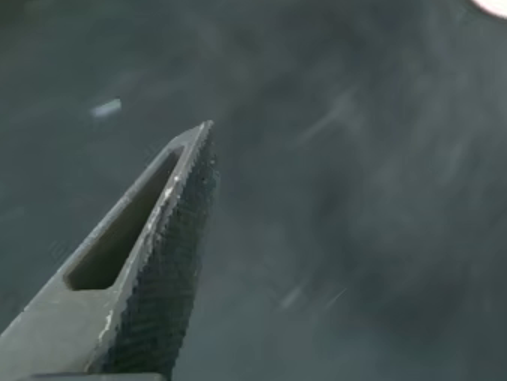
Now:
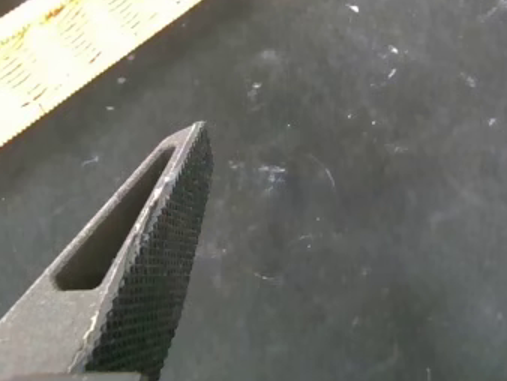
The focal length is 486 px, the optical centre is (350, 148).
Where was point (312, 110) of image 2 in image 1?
[20, 283]
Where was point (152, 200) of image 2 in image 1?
on the gripper
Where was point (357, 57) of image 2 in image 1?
[102, 196]
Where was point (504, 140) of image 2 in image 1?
[304, 328]
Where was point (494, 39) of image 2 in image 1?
[317, 171]
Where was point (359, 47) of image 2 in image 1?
[107, 177]
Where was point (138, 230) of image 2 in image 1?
on the gripper
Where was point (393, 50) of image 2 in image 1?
hidden
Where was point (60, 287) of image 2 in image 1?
on the gripper
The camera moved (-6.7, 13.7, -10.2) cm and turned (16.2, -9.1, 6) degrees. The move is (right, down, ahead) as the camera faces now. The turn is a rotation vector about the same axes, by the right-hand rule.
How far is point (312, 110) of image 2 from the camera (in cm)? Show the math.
In image 1: (20, 283)
Lens distortion: small
Without the rotation = (20, 283) rotated by (-16.2, 9.1, -6) degrees = (111, 460)
Disparity in y = 460 - 110 = 350 px
Pixels from centre = 460 - 148 = 312 px
Depth = (focal length · move down - pixels from centre · move ahead) / disparity = (486 · 13.7 - 312 · (-10.2)) / 350 = (6658.2 - (-3182.4)) / 350 = 9840.6 / 350 = 28.1 cm
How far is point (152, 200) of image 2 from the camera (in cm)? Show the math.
In image 1: it moves with the camera, so can't triangulate
Depth by eye ≈ 9.1 cm
